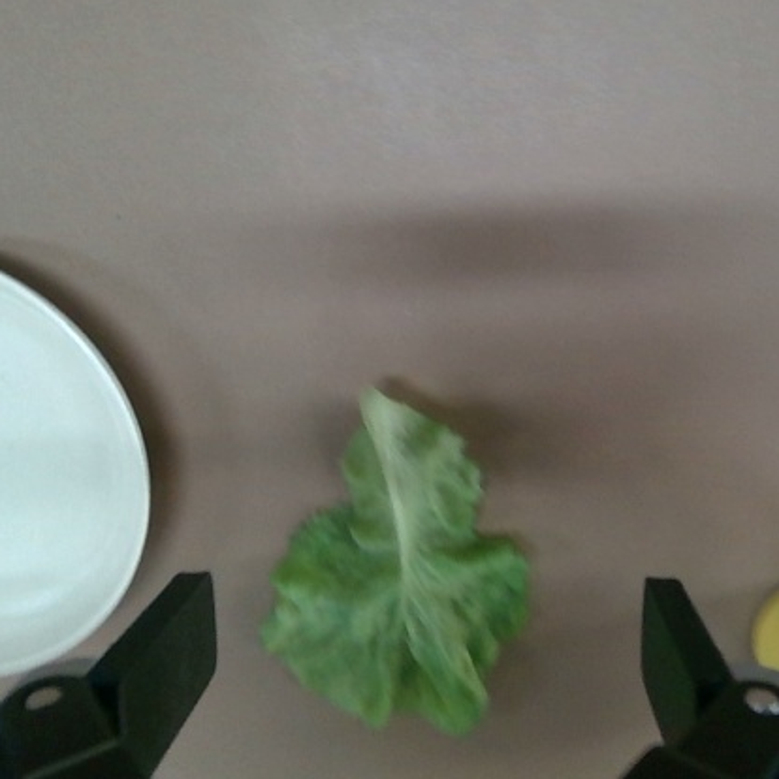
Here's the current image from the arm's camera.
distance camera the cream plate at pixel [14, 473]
0.327 m
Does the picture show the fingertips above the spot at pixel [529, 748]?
Yes
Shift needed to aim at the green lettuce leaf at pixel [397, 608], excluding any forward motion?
Left by 0.027 m, down by 0.084 m
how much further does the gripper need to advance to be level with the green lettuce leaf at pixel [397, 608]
0.154 m
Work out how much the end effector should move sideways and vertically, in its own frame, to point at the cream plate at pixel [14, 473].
Left by 0.201 m, down by 0.024 m
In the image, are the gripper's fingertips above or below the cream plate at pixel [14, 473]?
Below
